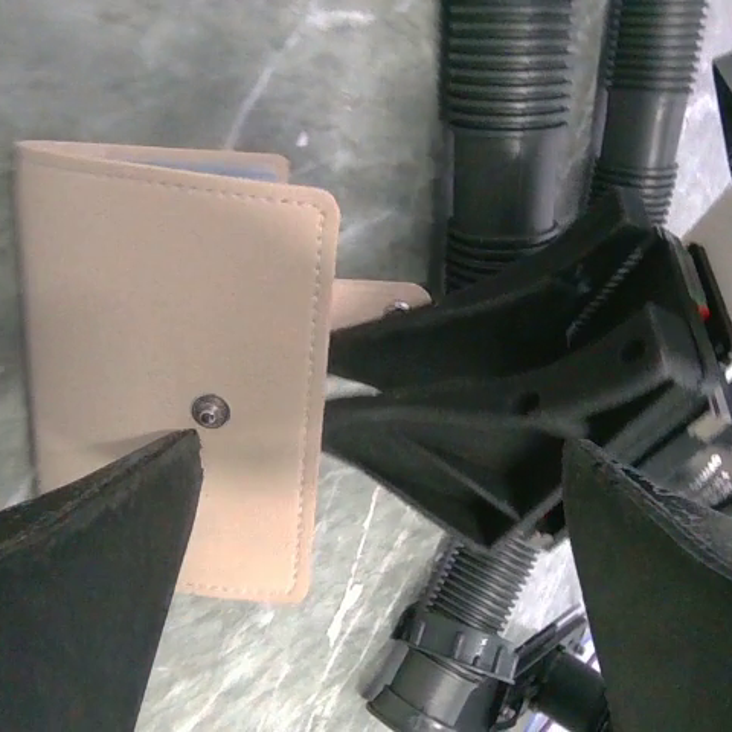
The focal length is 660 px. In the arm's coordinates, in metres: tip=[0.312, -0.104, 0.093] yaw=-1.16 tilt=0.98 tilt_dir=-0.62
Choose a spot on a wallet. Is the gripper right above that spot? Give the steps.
Wallet: at (185, 296)
Spot straight below the gripper: (164, 352)
Gap right in the picture ≈ -0.015 m (measured parallel to the ground, though from here the point appears right of the landing spot)
Gap up in the picture ≈ 0.030 m
Picture right, in the arm's axes = (cos(yaw), sin(yaw)) = (cos(-1.16), sin(-1.16)) = (0.399, -0.917)
Picture up, in the arm's axes = (-sin(yaw), cos(yaw)) = (0.917, 0.399)
Move = gap right × picture right + gap up × picture up = -0.015 × (0.399, -0.917) + 0.030 × (0.917, 0.399) = (0.022, 0.026) m
Target = tip + move = (0.312, -0.104) + (0.022, 0.026) = (0.334, -0.078) m
Distance to move = √(0.022² + 0.026²) = 0.034 m
Lined up (within 0.02 m)? 0.034 ≥ 0.02, so no
